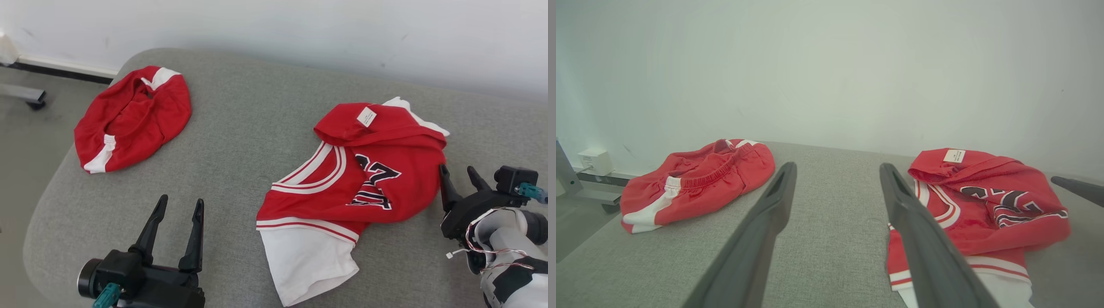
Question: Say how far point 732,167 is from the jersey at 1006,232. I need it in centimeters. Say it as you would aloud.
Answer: thirty-eight centimetres

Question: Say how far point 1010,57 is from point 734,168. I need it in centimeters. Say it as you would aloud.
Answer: seventy-five centimetres

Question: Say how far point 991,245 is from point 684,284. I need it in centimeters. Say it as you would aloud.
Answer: thirty-three centimetres

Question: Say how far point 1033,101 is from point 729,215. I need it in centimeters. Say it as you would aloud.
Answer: eighty-four centimetres

